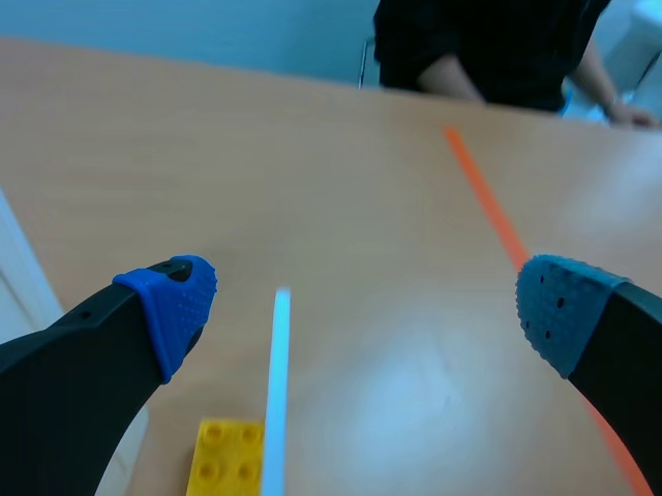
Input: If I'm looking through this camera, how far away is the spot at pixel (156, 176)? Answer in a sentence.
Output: Measured from the camera, the spot at pixel (156, 176) is 34.4 centimeters away.
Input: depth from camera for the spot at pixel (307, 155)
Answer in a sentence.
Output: The spot at pixel (307, 155) sits 40.7 centimeters from the camera.
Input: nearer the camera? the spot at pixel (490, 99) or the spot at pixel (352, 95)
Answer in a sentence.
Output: Of the two, the spot at pixel (490, 99) and the spot at pixel (352, 95), the one nearest the camera is the spot at pixel (352, 95).
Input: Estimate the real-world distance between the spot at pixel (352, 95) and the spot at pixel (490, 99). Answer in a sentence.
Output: The distance from the spot at pixel (352, 95) to the spot at pixel (490, 99) is 37.3 centimeters.
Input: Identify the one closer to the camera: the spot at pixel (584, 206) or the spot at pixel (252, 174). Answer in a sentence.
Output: Depth-wise, of the spot at pixel (584, 206) and the spot at pixel (252, 174), the nearer is the spot at pixel (252, 174).
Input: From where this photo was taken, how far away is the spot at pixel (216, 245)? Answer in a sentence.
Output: In this image, the depth of the spot at pixel (216, 245) is roughly 30.0 centimeters.
